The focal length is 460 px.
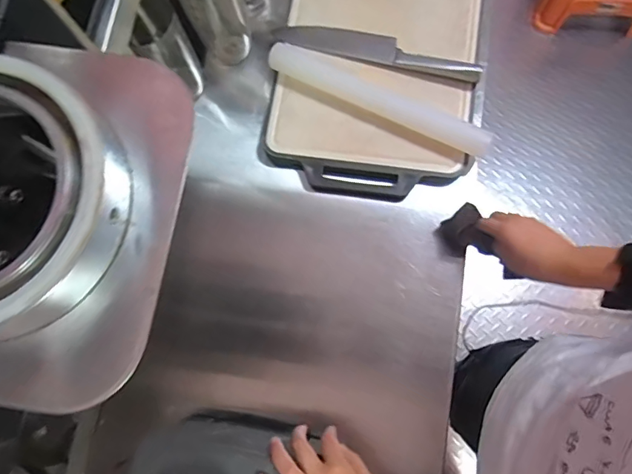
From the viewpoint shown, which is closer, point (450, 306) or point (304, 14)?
point (450, 306)

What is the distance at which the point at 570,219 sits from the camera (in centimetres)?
141.5

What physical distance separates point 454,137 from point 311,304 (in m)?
0.588

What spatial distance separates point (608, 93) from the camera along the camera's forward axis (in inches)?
59.31

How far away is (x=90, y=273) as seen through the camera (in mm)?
227

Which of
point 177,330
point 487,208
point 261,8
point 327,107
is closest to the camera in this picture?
point 327,107

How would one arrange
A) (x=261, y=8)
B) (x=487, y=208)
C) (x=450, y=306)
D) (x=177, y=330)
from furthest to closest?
(x=487, y=208), (x=177, y=330), (x=261, y=8), (x=450, y=306)

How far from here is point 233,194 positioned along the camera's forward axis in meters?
1.002

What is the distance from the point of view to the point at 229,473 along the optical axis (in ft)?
1.501

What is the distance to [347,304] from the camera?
1.118 meters

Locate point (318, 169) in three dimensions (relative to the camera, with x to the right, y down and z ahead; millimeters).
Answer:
(5, -98, 687)

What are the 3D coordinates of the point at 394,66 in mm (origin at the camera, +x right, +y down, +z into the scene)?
(119, -256, 709)

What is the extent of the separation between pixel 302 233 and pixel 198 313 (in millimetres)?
296

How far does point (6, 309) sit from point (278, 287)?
0.922 meters

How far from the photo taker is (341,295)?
1113 mm

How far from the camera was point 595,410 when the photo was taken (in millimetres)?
350

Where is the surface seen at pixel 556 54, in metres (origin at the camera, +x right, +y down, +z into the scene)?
(0.819, -0.618, 1.576)

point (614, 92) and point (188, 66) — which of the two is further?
point (614, 92)

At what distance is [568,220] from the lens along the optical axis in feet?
4.643

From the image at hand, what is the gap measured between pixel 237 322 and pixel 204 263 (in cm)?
16.1

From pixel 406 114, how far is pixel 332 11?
0.809 ft

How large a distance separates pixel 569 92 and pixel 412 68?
1.099 meters
